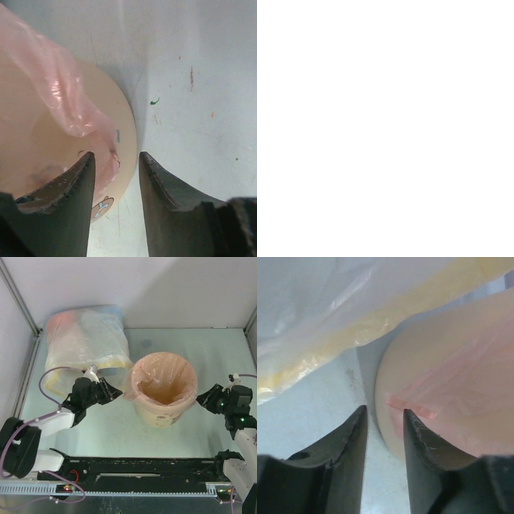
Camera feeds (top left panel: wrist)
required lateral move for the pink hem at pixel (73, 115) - left
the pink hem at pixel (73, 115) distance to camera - 150 mm
